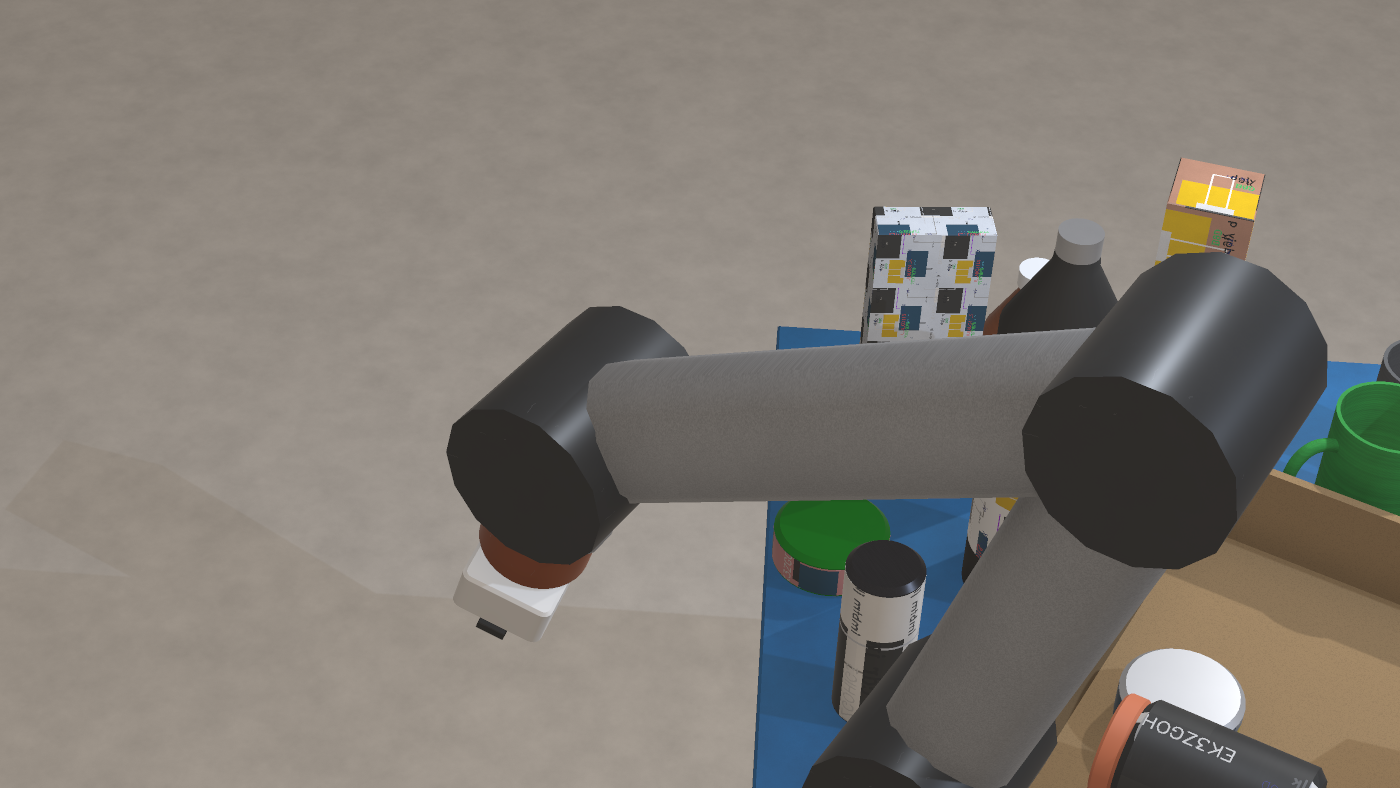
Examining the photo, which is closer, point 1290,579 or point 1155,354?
point 1155,354

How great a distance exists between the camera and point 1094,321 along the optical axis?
1.470 meters

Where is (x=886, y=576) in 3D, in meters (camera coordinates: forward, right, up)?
(1.459, 0.121, -0.118)

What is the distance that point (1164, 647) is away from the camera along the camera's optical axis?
1602 millimetres

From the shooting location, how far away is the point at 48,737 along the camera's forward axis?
2.659 meters

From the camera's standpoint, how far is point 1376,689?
1577 mm

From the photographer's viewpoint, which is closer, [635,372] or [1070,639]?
[1070,639]

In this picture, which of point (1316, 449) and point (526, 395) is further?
point (1316, 449)

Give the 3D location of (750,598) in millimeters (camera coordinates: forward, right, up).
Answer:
(2879, 64, -261)

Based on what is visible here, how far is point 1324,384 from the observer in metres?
1.057

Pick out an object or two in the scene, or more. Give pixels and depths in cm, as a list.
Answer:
- can (875, 618): 146.5 cm

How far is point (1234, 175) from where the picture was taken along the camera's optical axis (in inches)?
68.11

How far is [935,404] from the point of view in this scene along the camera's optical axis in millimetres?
1083

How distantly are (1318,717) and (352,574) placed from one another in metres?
1.592

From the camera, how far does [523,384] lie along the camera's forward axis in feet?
4.068

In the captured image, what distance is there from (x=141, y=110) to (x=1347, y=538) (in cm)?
255.8

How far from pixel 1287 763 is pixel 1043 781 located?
0.167 m

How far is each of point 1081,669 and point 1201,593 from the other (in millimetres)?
530
